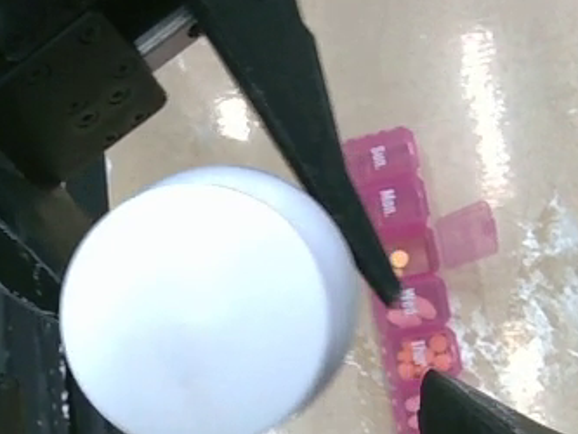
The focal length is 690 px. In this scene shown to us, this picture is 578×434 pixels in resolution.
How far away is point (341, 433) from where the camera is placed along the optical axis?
15.35 inches

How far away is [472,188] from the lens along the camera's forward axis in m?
0.406

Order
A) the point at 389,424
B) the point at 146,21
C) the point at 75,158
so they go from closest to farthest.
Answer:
the point at 146,21
the point at 75,158
the point at 389,424

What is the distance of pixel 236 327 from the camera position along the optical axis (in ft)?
0.311

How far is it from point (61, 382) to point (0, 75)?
1.072 ft

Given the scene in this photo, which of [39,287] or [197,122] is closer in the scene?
[39,287]

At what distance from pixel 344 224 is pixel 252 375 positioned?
0.062 metres

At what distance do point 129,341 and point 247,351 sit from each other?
17 millimetres

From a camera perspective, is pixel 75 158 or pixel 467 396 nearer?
pixel 467 396

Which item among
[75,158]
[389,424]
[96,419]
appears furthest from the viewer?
[96,419]

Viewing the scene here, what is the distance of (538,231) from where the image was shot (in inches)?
15.48

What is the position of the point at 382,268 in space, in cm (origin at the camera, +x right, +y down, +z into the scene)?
(2.1, 1.2, 15.9)

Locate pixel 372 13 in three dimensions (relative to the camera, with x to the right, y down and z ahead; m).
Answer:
(0.050, -0.123, 0.441)

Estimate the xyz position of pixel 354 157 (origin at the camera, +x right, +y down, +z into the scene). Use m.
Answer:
(0.037, -0.033, 0.404)

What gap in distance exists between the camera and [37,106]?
159 mm

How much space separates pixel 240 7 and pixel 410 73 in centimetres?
31.4

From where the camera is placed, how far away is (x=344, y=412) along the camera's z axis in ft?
1.287

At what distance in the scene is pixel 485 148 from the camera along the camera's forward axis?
16.11 inches

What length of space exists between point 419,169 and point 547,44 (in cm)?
9.9

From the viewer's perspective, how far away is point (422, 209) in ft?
1.263

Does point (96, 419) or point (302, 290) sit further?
point (96, 419)

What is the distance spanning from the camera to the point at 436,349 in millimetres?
369

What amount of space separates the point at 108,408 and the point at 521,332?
0.329 m
